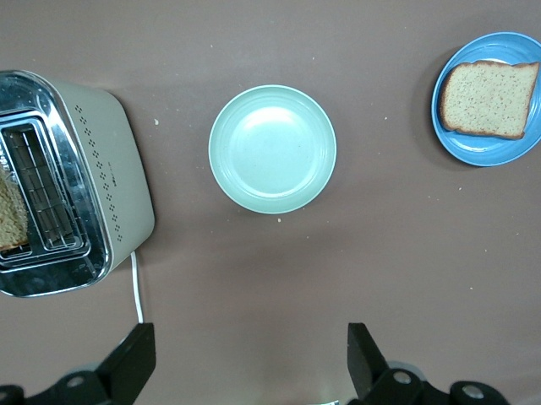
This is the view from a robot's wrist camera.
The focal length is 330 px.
Tell me the horizontal and vertical moves to align the end effector with the toaster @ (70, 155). (Unit: inches) Digits only. Count right and down as positive.
-8.1, -3.9
What's the approach distance from the fingertips to the toaster? (Unit: inches) Digits only.
7.5
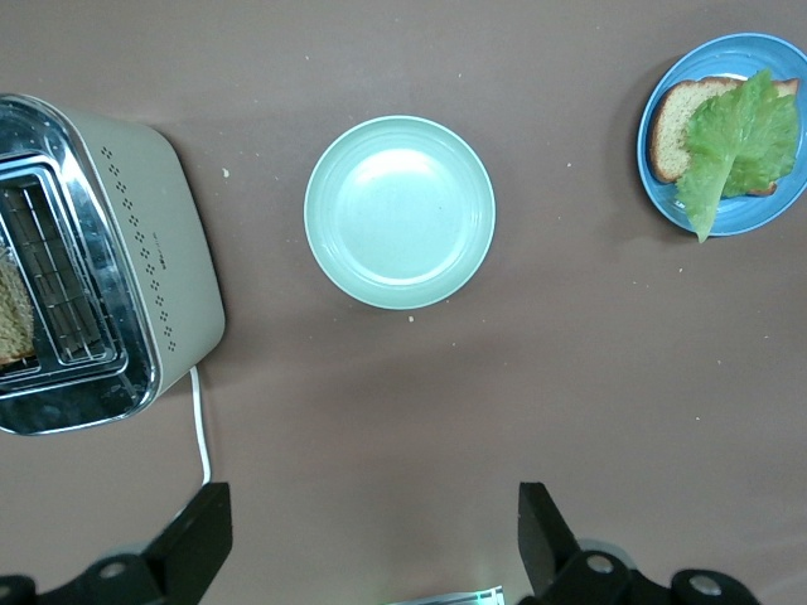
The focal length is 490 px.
Tell me the horizontal and vertical moves to align the end effector with the toaster. (Unit: inches) Digits only. Positive means right and down.
-8.3, -2.0
What's the approach distance from the fingertips to the toaster? (Unit: inches) Digits only.
7.9
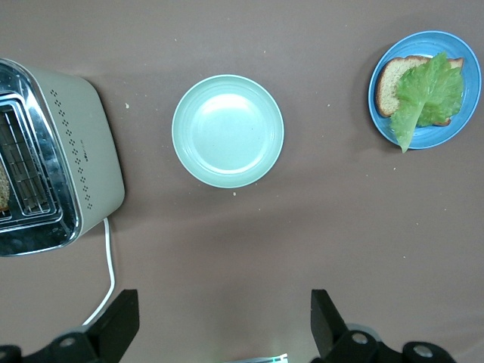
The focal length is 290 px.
Tell me the horizontal and vertical moves to align the end effector with the toaster. (Unit: inches) Digits only. Count right and down as positive.
-8.9, -2.9
What's the approach distance from the fingertips to the toaster? (Unit: inches) Digits only.
8.3
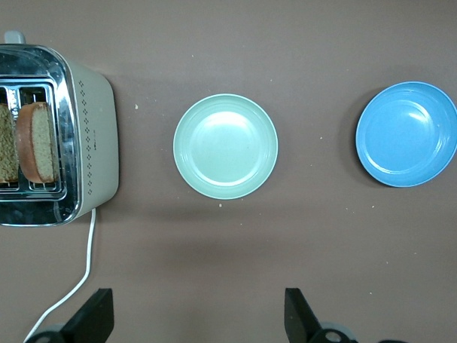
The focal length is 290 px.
Tell me the horizontal and vertical moves to align the end effector with the mint-green plate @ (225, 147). (Unit: inches) Digits only. Count right and down as positive.
0.9, -3.8
What's the approach distance from the fingertips to the toaster? (Unit: inches) Digits only.
9.1
